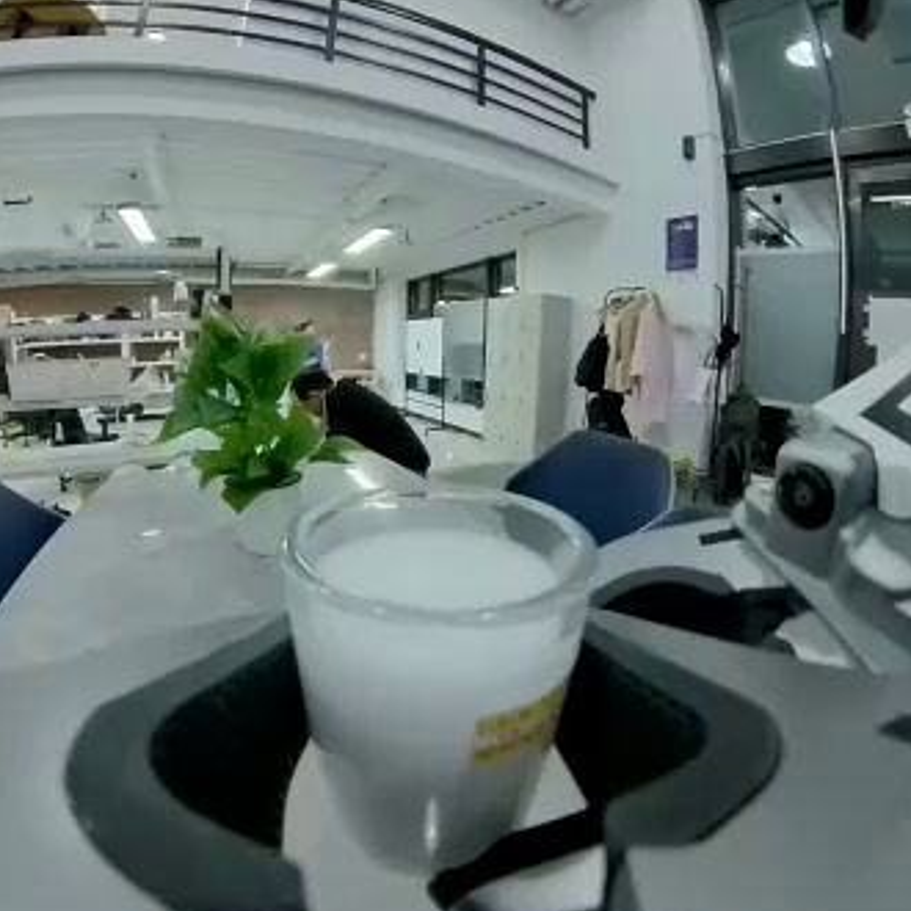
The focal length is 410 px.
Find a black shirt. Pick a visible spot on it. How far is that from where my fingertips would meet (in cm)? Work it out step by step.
Where the fingertips would meet: at (460, 603), depth ≈ 11.0 cm
Black shirt: at (360, 415), depth ≈ 200.7 cm
Forward = object depth − fingertip depth = 200.7 − 11.0 = 189.7 cm
Right of the fingertips ≈ -35.8 cm
Down from the fingertips ≈ -3.6 cm
Distance = √(forward² + right² + down²) = √(189.7² + (-35.8)² + (-3.6)²) = 193.1 cm
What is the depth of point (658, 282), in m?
3.31
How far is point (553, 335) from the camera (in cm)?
415.2
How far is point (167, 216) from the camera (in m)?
3.66
